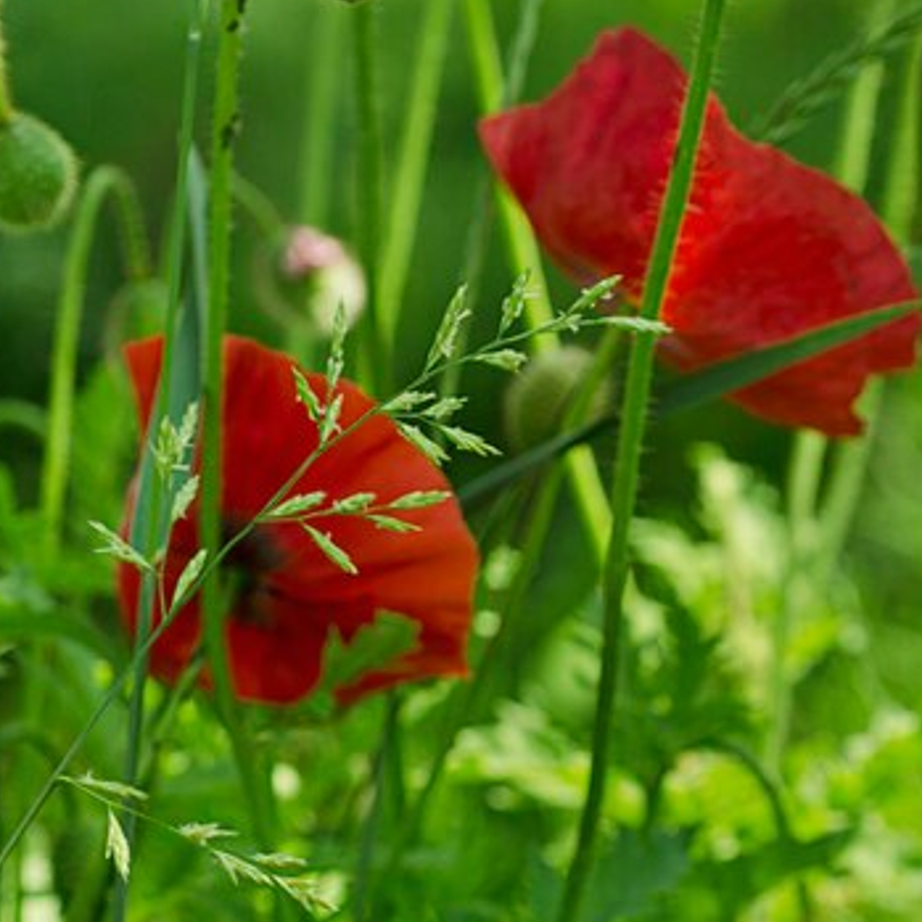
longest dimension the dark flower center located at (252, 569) The span of the dark flower center located at (252, 569) along its longest direction is 0.8 inches.
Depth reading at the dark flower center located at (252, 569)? The camera is separated from the dark flower center located at (252, 569) by 29.6 inches.
